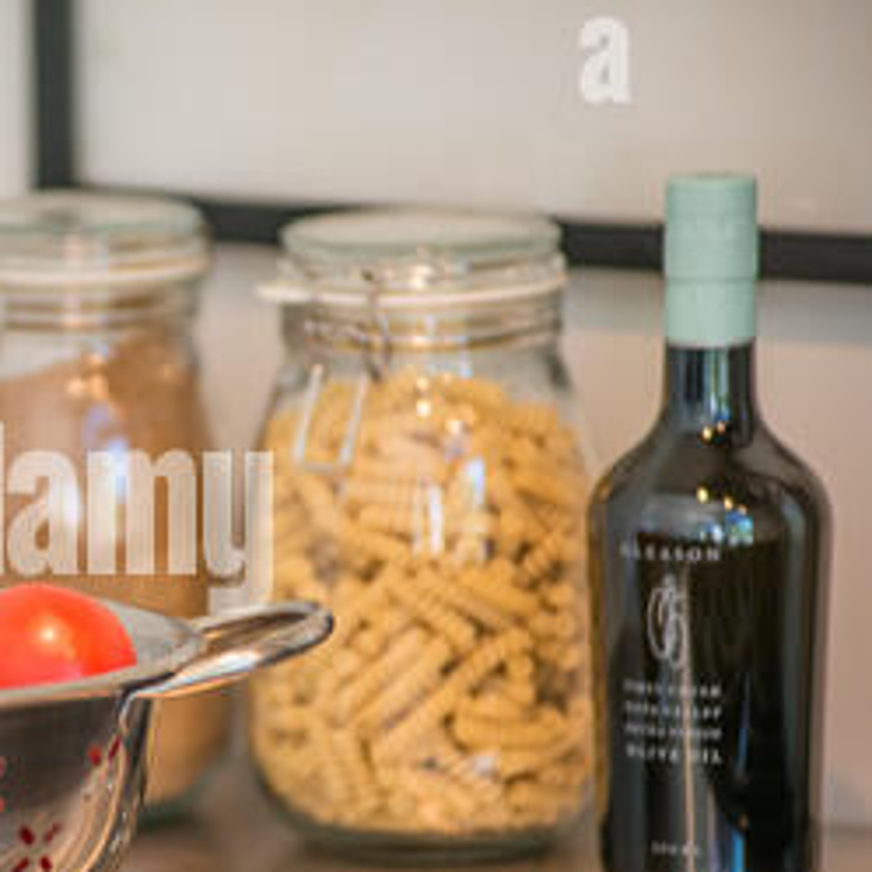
Need depth of the jar with rotini pasta at 425,541 from the camera. No need to be exact. Approx. 5 ft.
In person, which is bigger, the glass jar lid at 418,257 or the jar with rotini pasta at 425,541? The jar with rotini pasta.
Find the distance between the olive oil bottle at 709,597 and the camera. No need to be exact. Approx. 4 ft.
